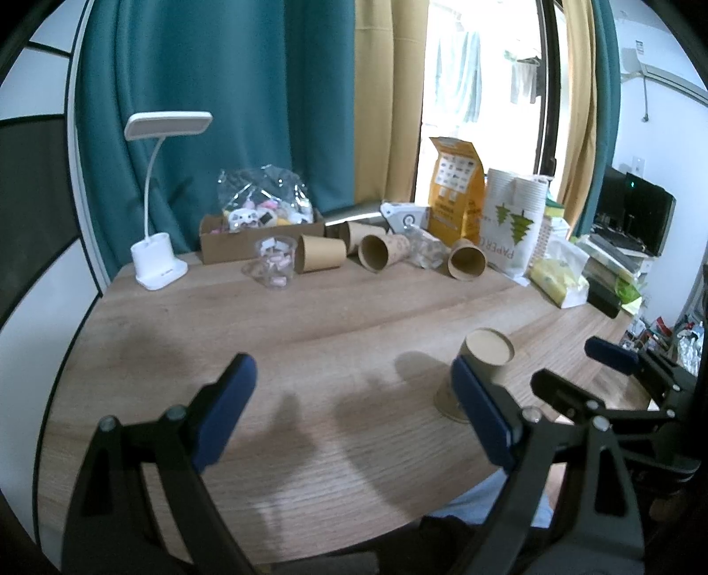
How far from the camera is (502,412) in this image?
7.2 centimetres

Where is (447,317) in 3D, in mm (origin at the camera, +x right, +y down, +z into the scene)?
(147, 44, 399)

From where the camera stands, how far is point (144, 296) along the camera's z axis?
39.0 centimetres

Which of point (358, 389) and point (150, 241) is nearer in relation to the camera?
point (358, 389)

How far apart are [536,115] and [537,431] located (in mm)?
2283

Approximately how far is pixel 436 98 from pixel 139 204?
180.3 centimetres

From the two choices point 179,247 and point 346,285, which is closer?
point 346,285

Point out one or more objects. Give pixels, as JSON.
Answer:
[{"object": "cup", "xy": [480, 361]}]

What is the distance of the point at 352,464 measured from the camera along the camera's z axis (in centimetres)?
20.6

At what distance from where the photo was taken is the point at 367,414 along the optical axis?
0.835 feet

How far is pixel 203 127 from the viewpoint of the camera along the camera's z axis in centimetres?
34.7

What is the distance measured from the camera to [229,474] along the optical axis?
182 mm

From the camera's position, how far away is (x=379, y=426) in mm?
242

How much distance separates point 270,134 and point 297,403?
54.2 cm

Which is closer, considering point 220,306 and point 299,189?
point 220,306

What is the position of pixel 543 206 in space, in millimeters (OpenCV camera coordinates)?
(385, -164, 426)

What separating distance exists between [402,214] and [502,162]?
1522 millimetres

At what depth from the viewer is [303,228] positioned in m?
0.531
